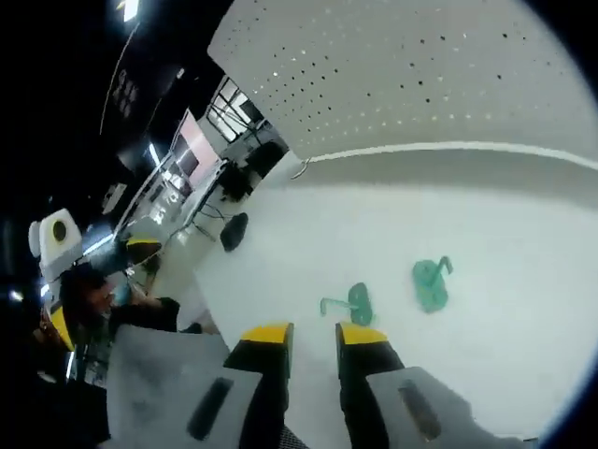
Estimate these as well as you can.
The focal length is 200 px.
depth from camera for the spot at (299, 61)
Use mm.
Relative to the camera, the spot at (299, 61) sits at a depth of 212 millimetres.

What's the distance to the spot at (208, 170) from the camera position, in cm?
Along the camera's viewing axis, the spot at (208, 170) is 63.4 centimetres out.

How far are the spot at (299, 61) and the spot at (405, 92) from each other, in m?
The estimated distance from the spot at (405, 92) to the spot at (299, 61) is 0.158 metres.

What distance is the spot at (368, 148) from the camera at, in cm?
From the viewpoint of this photo, the spot at (368, 148) is 30.6 centimetres away.

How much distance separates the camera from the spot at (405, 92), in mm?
In this image, the depth of the spot at (405, 92) is roughly 181 millimetres.

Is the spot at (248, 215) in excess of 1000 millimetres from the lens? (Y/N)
N

